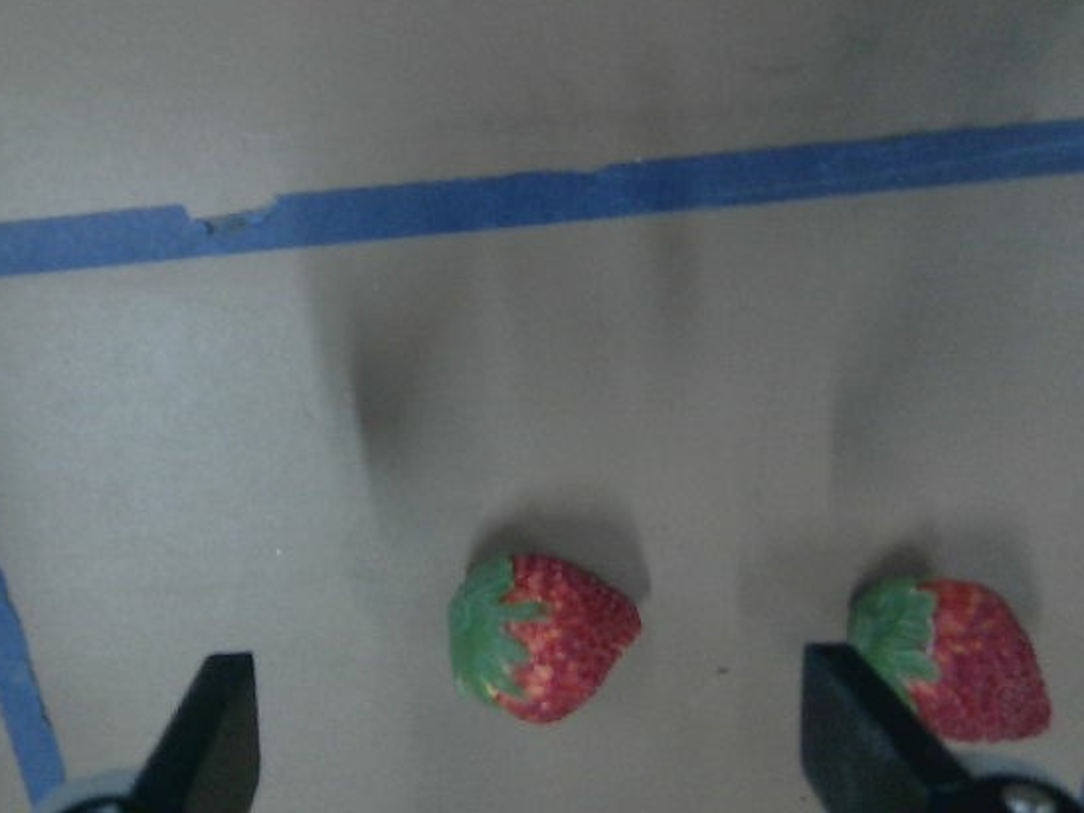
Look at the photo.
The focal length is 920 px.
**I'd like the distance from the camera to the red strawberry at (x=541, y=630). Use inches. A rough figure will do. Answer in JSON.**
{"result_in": 7}

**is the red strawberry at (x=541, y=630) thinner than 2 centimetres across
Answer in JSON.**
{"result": false}

